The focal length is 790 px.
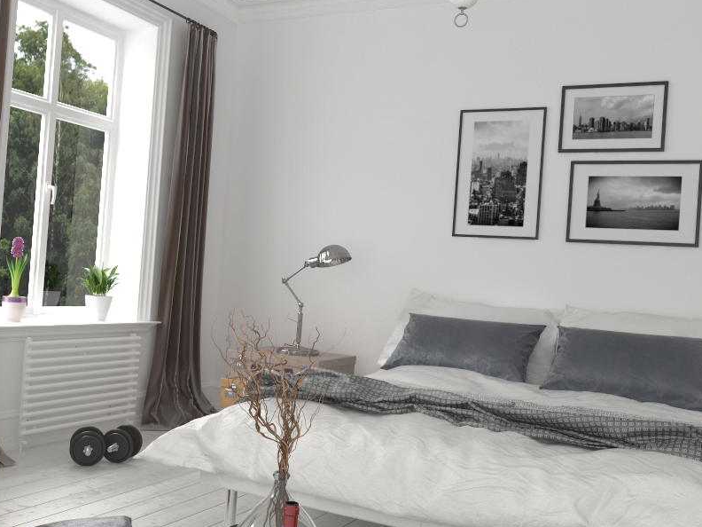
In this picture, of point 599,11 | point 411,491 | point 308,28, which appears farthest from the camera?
point 308,28

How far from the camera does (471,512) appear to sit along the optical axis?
2489 millimetres

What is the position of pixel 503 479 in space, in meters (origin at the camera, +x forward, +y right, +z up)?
(2.50, 0.48, -0.68)

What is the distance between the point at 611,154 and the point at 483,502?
2.81 metres

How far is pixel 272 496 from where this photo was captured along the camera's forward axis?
176cm

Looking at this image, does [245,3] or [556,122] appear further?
[245,3]

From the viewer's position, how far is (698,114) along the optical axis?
14.6 ft

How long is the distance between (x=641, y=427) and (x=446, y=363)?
1.66m

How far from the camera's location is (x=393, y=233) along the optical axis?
5235 millimetres

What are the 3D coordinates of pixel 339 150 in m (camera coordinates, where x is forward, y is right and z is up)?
(5.44, -0.08, 0.78)

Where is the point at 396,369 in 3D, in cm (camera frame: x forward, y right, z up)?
(434, 25, -58)

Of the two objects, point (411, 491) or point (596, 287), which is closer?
point (411, 491)

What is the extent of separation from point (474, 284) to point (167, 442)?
252 centimetres

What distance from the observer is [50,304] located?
4.85 meters

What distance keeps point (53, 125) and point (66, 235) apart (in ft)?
2.26

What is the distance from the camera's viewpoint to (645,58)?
4.60m

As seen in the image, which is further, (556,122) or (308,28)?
(308,28)

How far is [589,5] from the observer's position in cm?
475

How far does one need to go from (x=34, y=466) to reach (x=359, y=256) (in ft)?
7.97

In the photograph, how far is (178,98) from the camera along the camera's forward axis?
531cm

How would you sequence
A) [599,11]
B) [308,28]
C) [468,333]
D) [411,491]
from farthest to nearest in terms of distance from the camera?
[308,28]
[599,11]
[468,333]
[411,491]

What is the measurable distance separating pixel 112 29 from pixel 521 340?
130 inches

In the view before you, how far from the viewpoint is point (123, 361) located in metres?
4.81
